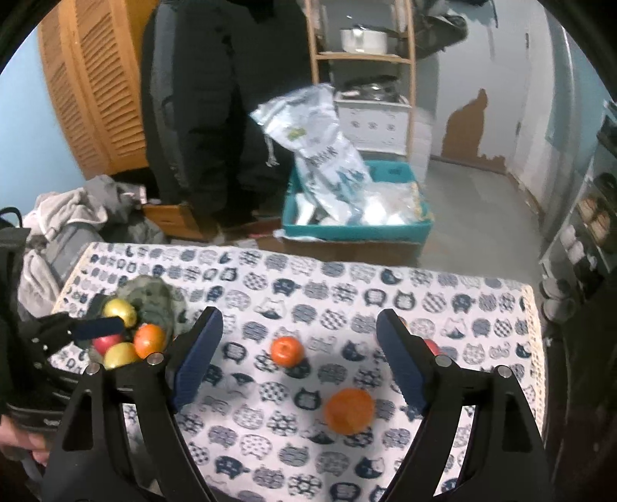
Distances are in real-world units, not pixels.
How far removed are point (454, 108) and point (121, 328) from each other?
5.677ft

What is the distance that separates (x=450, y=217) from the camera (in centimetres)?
99.2

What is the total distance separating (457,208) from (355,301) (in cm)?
102.4

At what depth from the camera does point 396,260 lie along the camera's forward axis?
569 mm

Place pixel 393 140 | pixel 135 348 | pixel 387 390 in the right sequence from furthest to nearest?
pixel 393 140 → pixel 135 348 → pixel 387 390

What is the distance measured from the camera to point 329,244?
1.817ft

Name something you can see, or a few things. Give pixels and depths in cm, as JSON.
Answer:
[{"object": "counter", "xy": [269, 444], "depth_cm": 24.0}]

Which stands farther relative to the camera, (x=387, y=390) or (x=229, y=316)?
(x=229, y=316)

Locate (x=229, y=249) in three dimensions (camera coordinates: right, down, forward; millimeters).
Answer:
(-137, -1, 463)

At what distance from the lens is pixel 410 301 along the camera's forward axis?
35.3 cm

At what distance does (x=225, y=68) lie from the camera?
0.432m

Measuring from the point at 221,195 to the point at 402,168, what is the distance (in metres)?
0.545

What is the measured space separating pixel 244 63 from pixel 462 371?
0.655 metres

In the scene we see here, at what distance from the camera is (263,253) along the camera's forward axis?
0.442m

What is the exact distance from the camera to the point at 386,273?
38.2 centimetres

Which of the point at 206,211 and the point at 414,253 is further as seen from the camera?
the point at 206,211

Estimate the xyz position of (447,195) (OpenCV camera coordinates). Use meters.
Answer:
(0.823, -0.297, 1.102)

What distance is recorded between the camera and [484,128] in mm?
1054
